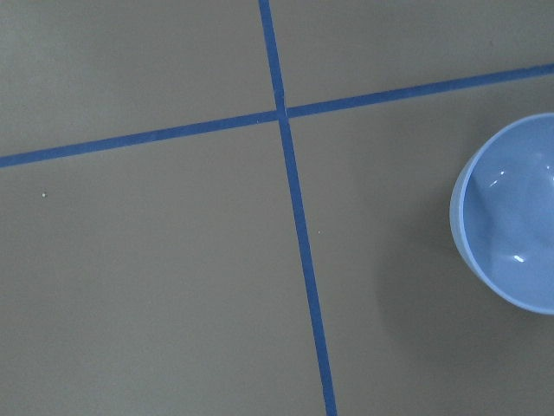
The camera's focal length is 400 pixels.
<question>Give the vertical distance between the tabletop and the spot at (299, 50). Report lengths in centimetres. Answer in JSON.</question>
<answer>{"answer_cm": 0.0}</answer>
